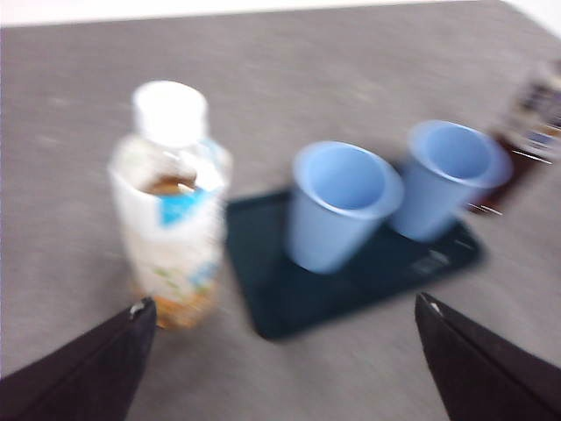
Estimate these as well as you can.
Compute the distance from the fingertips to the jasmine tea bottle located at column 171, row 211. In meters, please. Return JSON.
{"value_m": 0.116}

